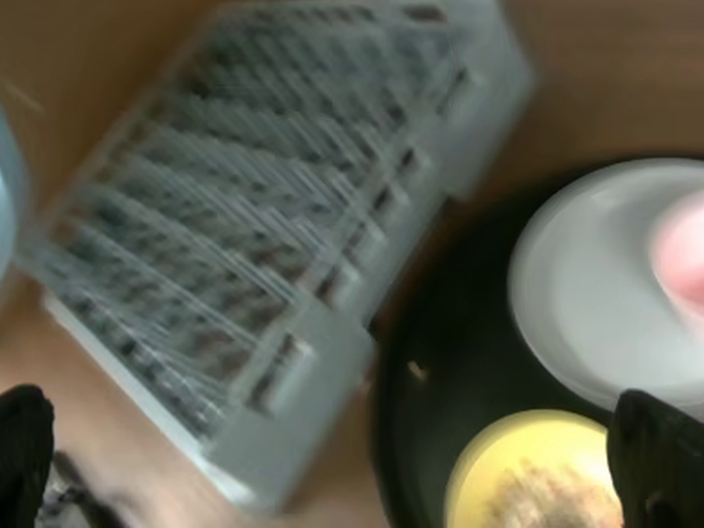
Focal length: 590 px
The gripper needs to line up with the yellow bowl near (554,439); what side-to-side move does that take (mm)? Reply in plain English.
The left/right gap between the gripper fingers and the yellow bowl measures 136 mm to the right.
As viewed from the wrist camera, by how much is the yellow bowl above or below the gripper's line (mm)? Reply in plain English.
In the wrist camera image, the vertical offset of the yellow bowl from the gripper's pointing line is 205 mm down.
